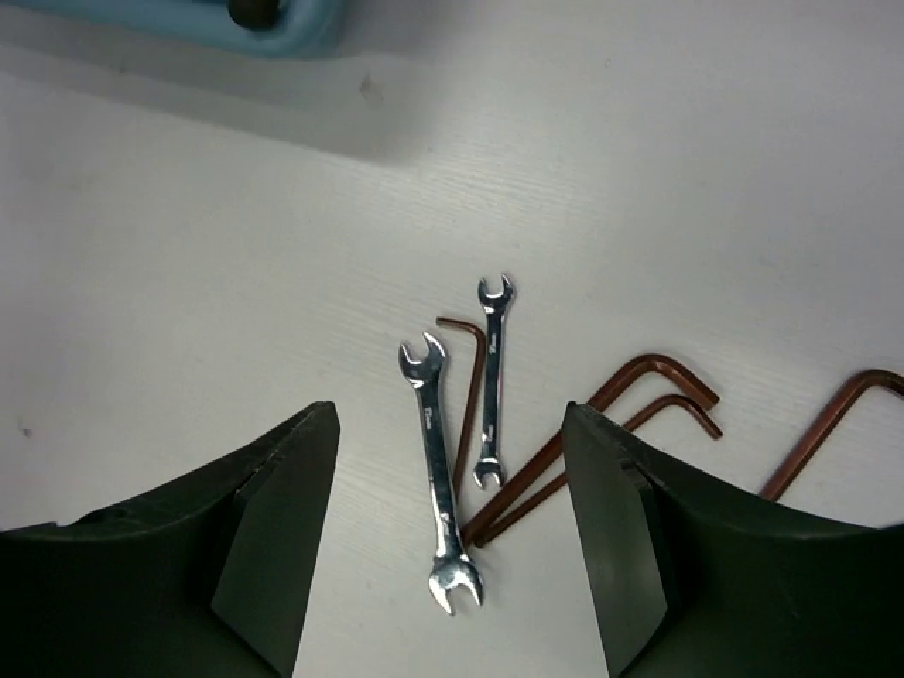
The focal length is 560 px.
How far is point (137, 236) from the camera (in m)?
0.384
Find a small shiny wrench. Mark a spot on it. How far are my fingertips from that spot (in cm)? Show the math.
Where the fingertips would meet: at (447, 414), depth ≈ 14.9 cm
Small shiny wrench: at (454, 568), depth ≈ 32.0 cm
Forward = object depth - fingertip depth = 32.0 - 14.9 = 17.1 cm
Right of the fingertips ≈ 0.4 cm
Down from the fingertips ≈ 11.3 cm
Total distance = sqrt(forward^2 + right^2 + down^2) = sqrt(17.1^2 + 0.4^2 + 11.3^2) = 20.5 cm
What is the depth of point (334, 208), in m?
0.344
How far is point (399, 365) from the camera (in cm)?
33.1
